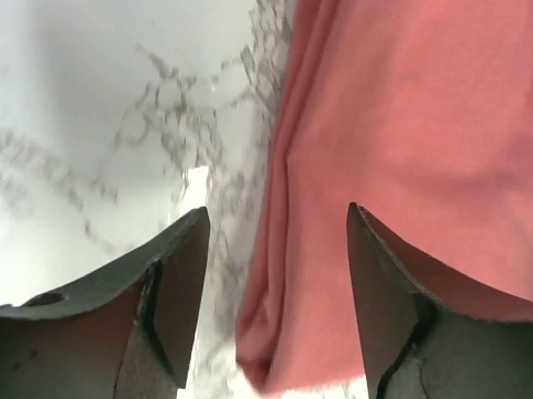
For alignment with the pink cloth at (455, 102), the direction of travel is right.
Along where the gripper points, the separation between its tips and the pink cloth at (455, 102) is 6cm.
